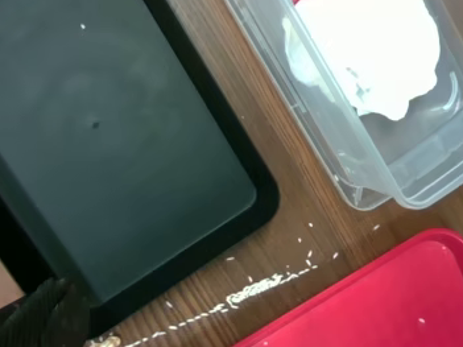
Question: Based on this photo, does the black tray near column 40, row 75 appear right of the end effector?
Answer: nope

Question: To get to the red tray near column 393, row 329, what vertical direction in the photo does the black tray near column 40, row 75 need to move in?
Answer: down

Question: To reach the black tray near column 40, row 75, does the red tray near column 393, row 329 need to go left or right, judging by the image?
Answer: left

